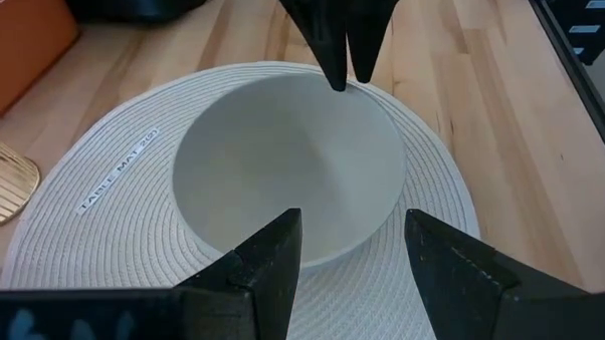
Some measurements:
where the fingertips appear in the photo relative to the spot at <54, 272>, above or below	above
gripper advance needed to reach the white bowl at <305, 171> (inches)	6.2
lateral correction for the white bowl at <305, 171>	left
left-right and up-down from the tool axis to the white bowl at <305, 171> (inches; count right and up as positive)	(-1.1, -1.6)
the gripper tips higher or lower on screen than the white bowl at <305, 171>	lower
